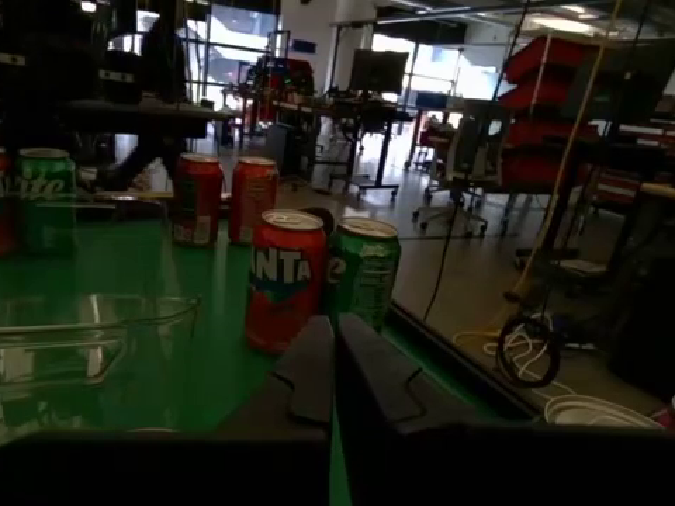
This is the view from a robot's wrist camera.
[request] If a text caption were centered exactly between the red soda can @ (255, 177) and the green soda can @ (45, 183), on which side of the caption would the green soda can @ (45, 183) be: right or left?
[reply] left
[request] Using clock directions with 12 straight ahead, is the green soda can @ (45, 183) nearer 3 o'clock or 9 o'clock for someone behind the camera facing the same way?
[reply] 9 o'clock
